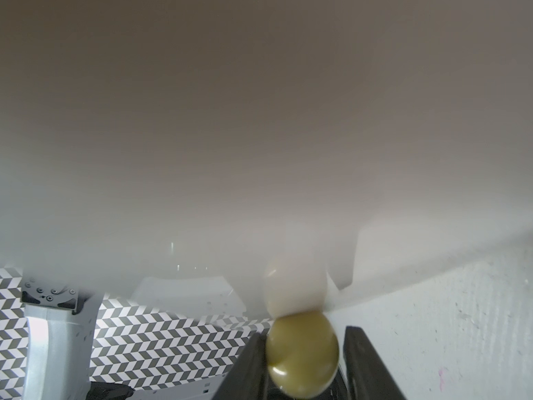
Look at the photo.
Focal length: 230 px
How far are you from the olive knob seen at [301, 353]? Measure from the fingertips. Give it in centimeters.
2.1 cm
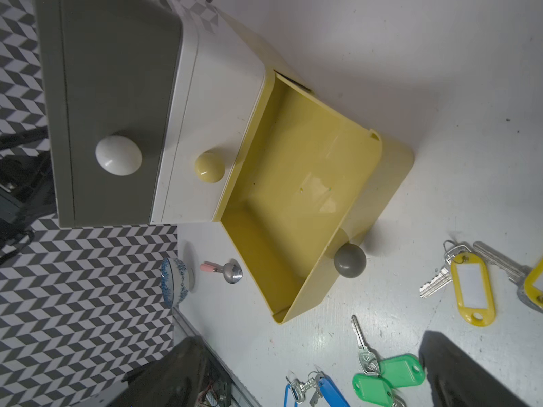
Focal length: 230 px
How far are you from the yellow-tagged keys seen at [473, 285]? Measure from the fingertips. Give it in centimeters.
13.9 cm
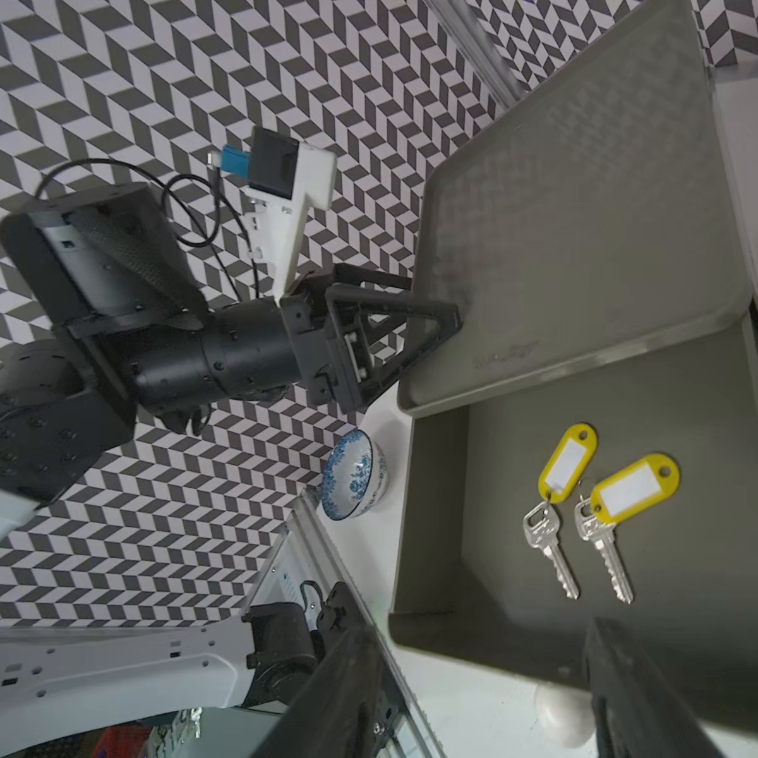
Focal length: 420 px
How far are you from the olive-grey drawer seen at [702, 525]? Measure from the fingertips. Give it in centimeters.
15.2 cm
